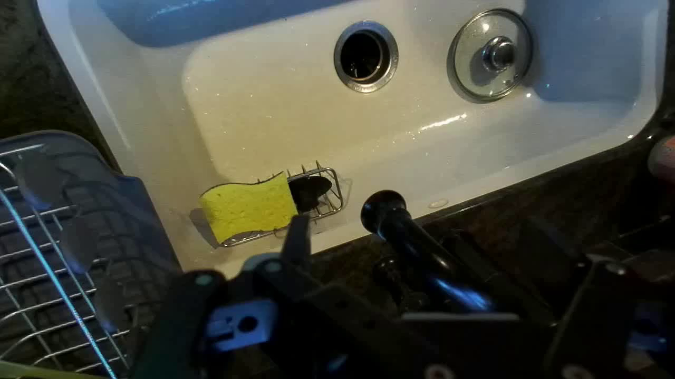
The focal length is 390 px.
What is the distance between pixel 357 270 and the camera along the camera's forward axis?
20.51 inches

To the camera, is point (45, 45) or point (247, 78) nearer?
point (45, 45)

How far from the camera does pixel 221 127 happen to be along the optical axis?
0.622 m

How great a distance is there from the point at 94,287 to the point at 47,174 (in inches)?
5.62

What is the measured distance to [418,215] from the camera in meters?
0.528

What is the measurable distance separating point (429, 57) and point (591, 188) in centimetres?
32.9

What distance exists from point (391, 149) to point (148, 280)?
0.442 m

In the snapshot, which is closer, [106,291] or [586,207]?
[106,291]

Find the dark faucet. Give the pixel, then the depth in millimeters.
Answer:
(416,237), 239 millimeters

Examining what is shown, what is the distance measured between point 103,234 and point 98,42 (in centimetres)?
21.8

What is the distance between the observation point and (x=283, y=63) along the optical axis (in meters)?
0.620

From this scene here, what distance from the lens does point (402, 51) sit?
662 millimetres

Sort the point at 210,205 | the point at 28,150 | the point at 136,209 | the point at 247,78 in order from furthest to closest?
1. the point at 247,78
2. the point at 210,205
3. the point at 136,209
4. the point at 28,150

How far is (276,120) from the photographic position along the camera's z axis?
0.643 metres

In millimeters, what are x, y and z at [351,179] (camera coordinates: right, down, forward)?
(19, -19, 650)

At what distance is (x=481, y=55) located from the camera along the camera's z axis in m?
0.678

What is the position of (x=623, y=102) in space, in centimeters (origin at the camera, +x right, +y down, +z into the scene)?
(41.8, -13.0, 57.1)

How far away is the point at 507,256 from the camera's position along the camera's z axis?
1.872 ft
